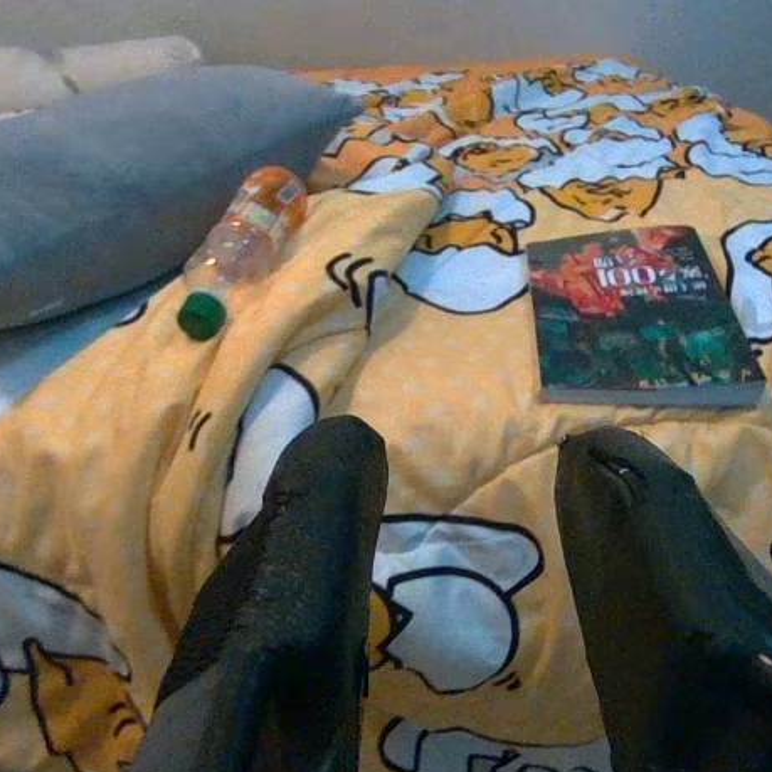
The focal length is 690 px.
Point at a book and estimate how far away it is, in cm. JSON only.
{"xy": [638, 313], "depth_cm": 51.9}
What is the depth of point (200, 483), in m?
0.453
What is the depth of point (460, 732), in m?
0.573
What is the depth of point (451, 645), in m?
0.472
